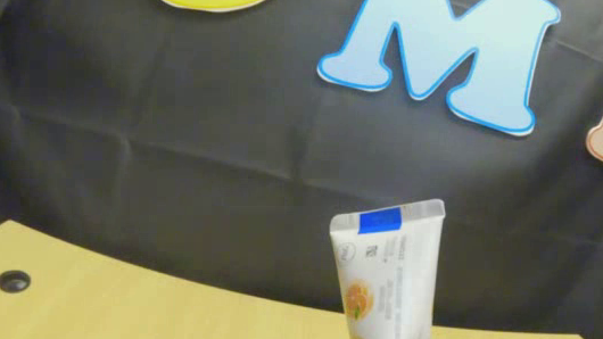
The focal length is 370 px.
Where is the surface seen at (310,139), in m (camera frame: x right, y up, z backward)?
(0.014, 0.061, -0.648)

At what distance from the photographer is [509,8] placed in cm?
58.4

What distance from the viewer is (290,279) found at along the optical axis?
0.680m

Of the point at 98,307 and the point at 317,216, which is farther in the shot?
the point at 317,216

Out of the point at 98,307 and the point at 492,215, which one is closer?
the point at 98,307

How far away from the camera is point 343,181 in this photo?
651mm

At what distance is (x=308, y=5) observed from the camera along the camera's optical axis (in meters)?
0.625

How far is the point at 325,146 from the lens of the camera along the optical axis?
2.123ft

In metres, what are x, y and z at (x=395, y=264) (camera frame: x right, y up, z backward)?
(0.027, -0.032, -0.101)

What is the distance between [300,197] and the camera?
2.168 feet

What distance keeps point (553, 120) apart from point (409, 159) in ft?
1.039

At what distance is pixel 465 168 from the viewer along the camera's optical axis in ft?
2.035

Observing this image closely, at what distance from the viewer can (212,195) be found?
66.8 cm

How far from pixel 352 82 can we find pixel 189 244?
1.505 ft

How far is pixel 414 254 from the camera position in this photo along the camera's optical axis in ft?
0.334

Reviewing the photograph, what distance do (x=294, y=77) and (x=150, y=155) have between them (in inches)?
12.31

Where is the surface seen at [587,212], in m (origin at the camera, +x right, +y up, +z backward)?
(0.609, -0.088, -0.602)

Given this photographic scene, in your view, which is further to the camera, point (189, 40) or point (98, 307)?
point (189, 40)

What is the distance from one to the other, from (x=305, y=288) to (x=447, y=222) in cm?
31.4

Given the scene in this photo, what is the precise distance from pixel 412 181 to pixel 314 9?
0.411 m

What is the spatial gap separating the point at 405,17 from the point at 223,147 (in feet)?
1.404
